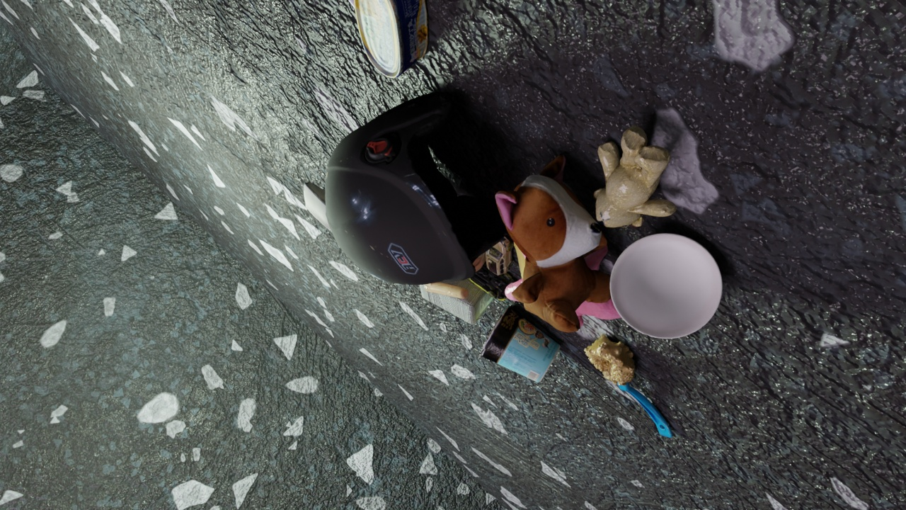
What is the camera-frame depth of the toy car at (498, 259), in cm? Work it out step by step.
Edges: (503, 237), (503, 275)
Real size across the view: about 5.9 cm
Size in the image = 275 - 237 = 38 px
Focal length: about 650 px
Distance = focal length * real size / size in the image = 650 * 5.9 / 38 = 100.9 cm
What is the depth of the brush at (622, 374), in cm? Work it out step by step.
Edges: (588, 345), (672, 436)
Real size across the view: about 20.3 cm
Size in the image = sqrt((672 - 588)^2 + (436 - 345)^2) = 124 px
Distance = focal length * real size / size in the image = 650 * 20.3 / 124 = 106.4 cm
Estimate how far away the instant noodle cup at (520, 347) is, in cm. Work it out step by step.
Edges: (493, 328), (552, 361)
Real size across the view: about 12.2 cm
Size in the image = sqrt((552 - 493)^2 + (361 - 328)^2) = 68 px
Distance = focal length * real size / size in the image = 650 * 12.2 / 68 = 116.6 cm
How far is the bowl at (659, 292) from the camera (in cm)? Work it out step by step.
Edges: (609, 286), (722, 286)
Real size across the view: about 12.9 cm
Size in the image = 722 - 609 = 113 px
Distance = focal length * real size / size in the image = 650 * 12.9 / 113 = 74.2 cm
